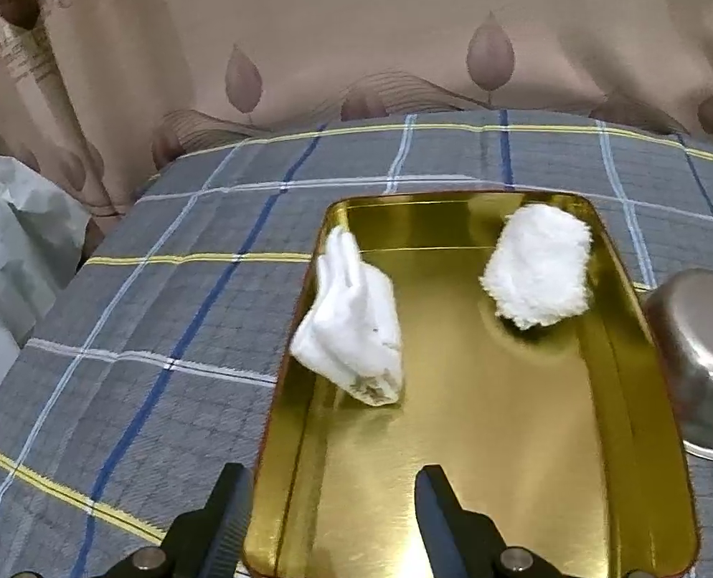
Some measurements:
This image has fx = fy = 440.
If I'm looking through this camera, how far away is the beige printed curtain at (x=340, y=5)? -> approx. 41.0 cm
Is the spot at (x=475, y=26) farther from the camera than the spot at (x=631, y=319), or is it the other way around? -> the spot at (x=475, y=26)
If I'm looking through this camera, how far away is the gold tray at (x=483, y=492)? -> approx. 18.3 cm
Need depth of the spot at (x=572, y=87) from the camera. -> approx. 40.6 cm
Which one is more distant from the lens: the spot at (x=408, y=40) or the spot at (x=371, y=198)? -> the spot at (x=408, y=40)
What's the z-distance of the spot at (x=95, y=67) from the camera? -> approx. 41.6 cm
